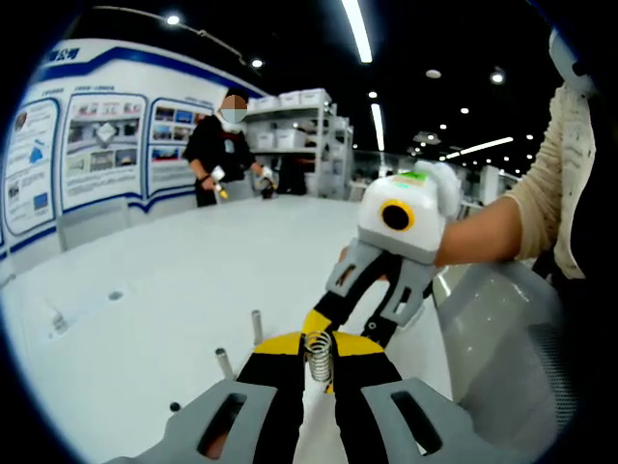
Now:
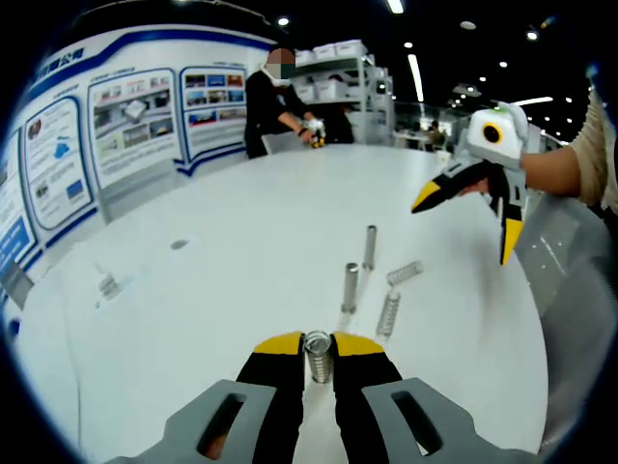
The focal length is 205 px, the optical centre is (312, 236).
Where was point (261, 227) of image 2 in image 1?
[181, 291]
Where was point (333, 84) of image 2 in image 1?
[292, 133]
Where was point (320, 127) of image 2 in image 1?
[272, 177]
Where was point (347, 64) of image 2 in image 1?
[309, 113]
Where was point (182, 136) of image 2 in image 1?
[143, 170]
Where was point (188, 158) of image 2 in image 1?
[147, 193]
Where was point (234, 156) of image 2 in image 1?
[190, 197]
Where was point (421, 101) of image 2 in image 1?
[381, 150]
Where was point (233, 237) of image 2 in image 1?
[157, 297]
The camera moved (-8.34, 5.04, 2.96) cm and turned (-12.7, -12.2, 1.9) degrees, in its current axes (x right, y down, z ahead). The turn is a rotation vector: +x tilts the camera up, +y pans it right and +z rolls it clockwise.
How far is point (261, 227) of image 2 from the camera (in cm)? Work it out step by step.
In image 1: (181, 291)
Lens distortion: too large to triangulate
Estimated depth ~ 37.0 cm
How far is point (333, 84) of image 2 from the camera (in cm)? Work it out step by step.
In image 1: (292, 133)
Lens distortion: too large to triangulate
Estimated depth ~ 193.2 cm
